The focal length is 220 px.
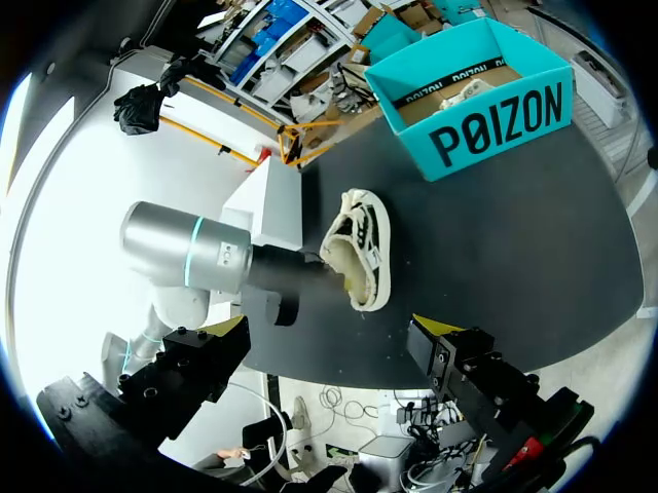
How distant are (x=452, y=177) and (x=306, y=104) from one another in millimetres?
2367

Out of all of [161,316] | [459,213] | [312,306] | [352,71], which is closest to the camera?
[161,316]

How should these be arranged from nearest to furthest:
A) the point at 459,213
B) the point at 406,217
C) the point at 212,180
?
1. the point at 459,213
2. the point at 406,217
3. the point at 212,180

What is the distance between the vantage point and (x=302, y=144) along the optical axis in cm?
222.0

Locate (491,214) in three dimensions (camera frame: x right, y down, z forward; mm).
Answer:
(280, -53, 299)

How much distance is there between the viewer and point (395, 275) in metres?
0.405

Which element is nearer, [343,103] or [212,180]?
[343,103]

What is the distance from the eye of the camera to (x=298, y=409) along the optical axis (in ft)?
4.553

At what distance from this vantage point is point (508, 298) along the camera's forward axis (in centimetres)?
24.9

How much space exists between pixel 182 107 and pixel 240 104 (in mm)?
644

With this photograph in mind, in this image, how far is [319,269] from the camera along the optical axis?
0.320 meters

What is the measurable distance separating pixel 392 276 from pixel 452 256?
12.6 cm

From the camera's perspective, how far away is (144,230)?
0.632ft

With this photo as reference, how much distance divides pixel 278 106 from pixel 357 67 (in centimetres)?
124.0

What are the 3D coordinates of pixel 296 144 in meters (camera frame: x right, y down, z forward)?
(-0.373, -1.100, 2.192)

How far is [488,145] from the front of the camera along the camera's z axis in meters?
0.287

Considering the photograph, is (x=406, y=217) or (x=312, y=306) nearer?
(x=406, y=217)

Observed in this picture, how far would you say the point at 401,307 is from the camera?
0.377 metres

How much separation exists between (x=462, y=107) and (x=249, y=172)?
2252 millimetres

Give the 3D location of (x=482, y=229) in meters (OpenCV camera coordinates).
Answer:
(0.261, -0.026, 0.307)

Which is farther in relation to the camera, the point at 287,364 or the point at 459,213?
the point at 287,364

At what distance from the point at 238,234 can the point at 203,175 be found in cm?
191.6

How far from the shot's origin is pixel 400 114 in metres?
0.490
